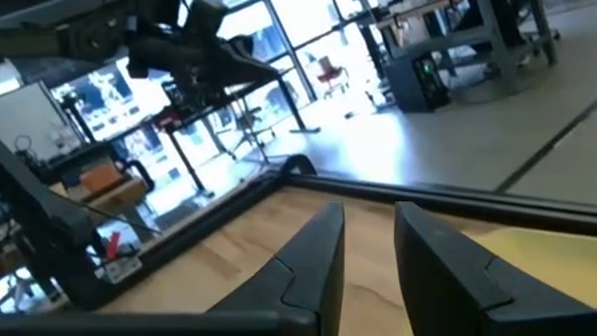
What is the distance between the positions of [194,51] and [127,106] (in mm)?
4211

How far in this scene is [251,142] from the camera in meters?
4.987

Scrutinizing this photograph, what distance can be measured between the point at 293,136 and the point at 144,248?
438.8cm

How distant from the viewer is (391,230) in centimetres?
49.8

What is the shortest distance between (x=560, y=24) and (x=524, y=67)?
1153mm

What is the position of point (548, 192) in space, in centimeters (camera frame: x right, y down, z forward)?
(112.9, 11.3, 187.7)

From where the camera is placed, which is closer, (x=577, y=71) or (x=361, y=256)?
(x=361, y=256)

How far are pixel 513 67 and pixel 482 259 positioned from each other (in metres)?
3.449

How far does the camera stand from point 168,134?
451.2cm

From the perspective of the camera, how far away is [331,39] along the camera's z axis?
5.051 metres

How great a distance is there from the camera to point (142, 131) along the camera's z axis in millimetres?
4442

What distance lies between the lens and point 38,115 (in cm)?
346.6

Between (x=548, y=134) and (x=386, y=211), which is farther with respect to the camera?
(x=548, y=134)

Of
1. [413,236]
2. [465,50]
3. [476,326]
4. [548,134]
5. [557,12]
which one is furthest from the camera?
[557,12]

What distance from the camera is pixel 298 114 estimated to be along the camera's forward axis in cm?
512.9

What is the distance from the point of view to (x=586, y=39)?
3441 millimetres

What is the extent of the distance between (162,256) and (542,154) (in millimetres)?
2104

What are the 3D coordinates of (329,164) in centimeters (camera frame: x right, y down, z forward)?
(26.6, -3.1, 367.6)

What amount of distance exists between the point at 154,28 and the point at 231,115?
4.360 m

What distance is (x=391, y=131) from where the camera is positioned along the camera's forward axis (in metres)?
3.661

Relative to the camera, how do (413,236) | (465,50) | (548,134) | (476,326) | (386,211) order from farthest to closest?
(465,50)
(548,134)
(386,211)
(413,236)
(476,326)

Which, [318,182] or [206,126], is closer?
[318,182]

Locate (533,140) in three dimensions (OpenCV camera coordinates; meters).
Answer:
(1.334, -0.155, 2.356)
